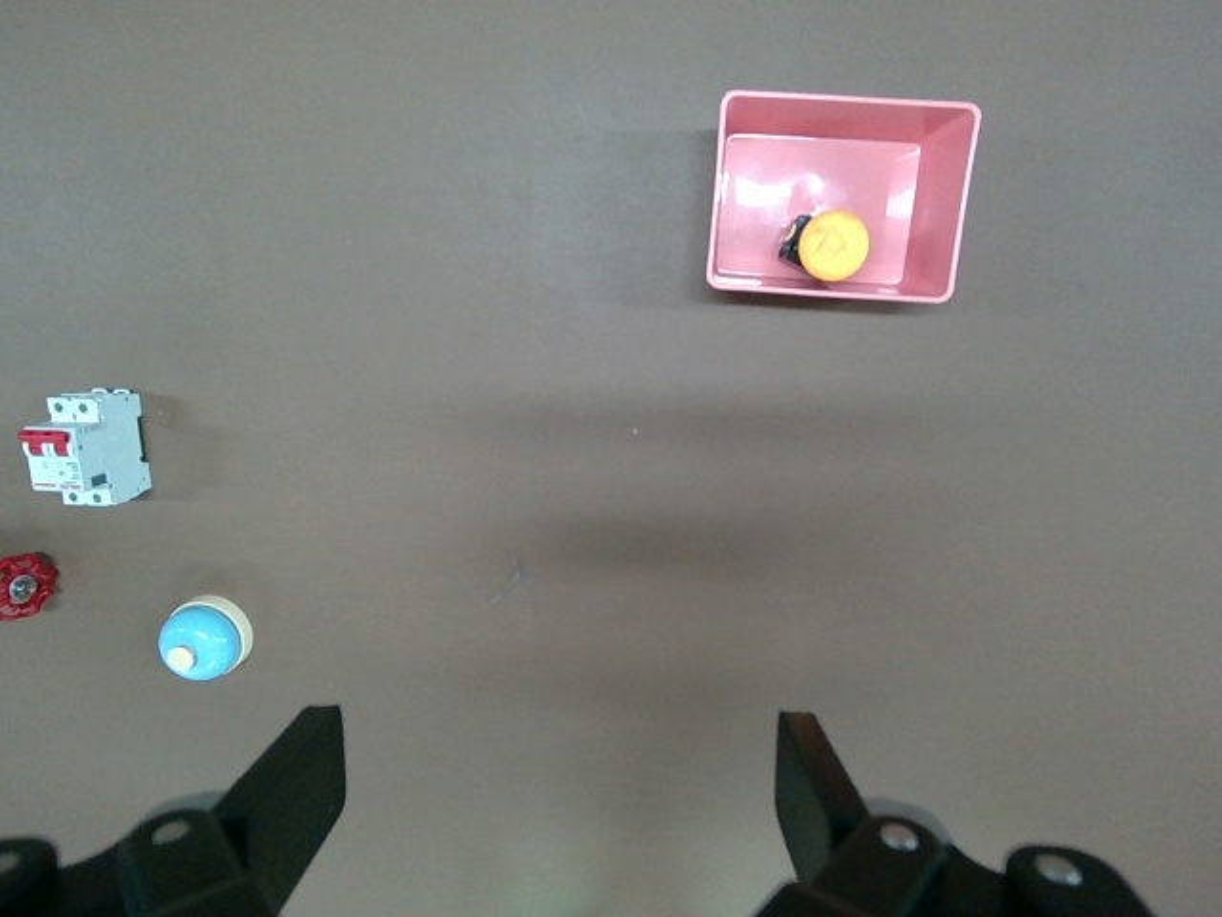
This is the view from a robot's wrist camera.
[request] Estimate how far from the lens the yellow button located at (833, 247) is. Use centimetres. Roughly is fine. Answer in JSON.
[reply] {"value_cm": 42}
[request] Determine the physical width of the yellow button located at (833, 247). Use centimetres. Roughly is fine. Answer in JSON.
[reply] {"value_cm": 4}
